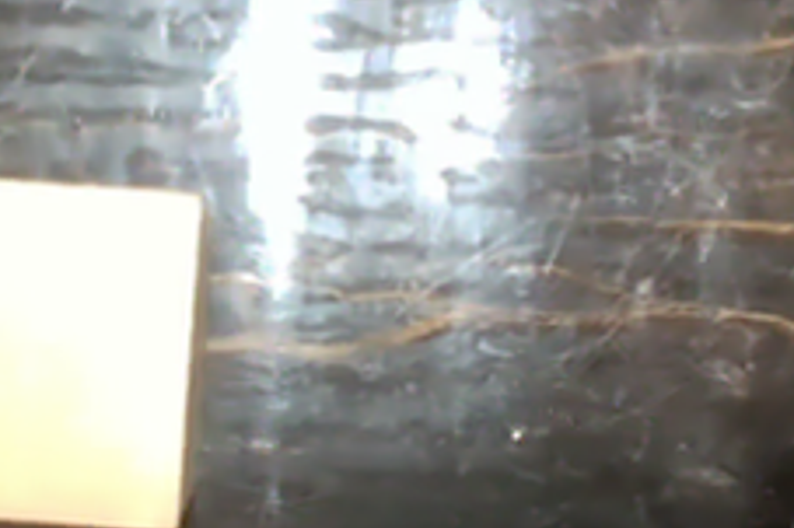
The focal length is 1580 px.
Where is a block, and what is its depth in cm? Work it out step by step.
Position in the image: (33, 277)
Edge pixels: (20, 524), (43, 182)
Apparent size = √((43 - 20)² + (524 - 182)²) = 343 px
Actual size ≈ 6.0 cm
Depth = focal length × actual size / apparent size = 1580 × 6.0 / 343 = 27.6 cm
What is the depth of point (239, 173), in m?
0.336
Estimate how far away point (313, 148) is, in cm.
33.5
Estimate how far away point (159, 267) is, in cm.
27.6
